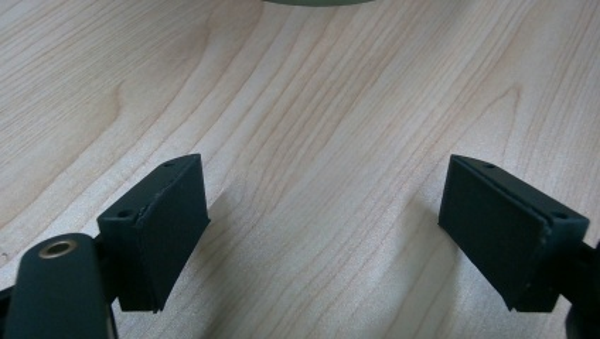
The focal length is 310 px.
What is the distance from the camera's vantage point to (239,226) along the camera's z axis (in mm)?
101

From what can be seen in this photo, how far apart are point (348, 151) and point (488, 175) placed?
0.05 meters

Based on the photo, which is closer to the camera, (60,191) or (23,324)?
(23,324)

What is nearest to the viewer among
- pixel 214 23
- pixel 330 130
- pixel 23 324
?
pixel 23 324

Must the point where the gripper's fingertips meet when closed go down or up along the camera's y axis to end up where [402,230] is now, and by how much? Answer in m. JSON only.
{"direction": "down", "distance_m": 0.018}

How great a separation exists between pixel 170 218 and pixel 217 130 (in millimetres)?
53

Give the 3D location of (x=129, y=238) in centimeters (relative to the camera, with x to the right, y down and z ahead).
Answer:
(-3.4, 1.4, 6.0)

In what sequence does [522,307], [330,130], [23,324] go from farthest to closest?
[330,130] → [522,307] → [23,324]

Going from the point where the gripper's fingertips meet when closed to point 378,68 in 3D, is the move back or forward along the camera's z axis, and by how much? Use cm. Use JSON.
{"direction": "forward", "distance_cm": 2.0}

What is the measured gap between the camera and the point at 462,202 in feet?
0.27

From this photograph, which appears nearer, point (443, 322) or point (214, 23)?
point (443, 322)

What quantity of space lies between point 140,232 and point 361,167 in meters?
0.07

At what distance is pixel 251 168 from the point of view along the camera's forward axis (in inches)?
4.34

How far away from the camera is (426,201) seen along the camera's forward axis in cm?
10.5

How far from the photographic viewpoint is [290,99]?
0.12 m

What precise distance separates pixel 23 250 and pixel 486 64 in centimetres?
18.7

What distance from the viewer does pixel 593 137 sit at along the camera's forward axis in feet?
0.38

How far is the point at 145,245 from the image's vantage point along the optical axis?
0.204 feet

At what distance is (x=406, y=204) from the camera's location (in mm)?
105

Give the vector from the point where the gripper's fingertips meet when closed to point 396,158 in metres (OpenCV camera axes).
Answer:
(0.026, -0.006, 0.001)

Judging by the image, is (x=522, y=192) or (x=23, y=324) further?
(x=522, y=192)

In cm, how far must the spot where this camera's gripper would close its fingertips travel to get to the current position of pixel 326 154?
0.8

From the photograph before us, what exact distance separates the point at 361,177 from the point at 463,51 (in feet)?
0.26

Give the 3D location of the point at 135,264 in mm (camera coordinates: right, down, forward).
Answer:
(-34, 20, 63)

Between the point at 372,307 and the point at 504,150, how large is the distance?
0.08 meters

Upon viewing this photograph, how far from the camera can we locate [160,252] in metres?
0.07

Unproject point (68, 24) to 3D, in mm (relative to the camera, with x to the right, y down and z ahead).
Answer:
(-108, -68, 142)
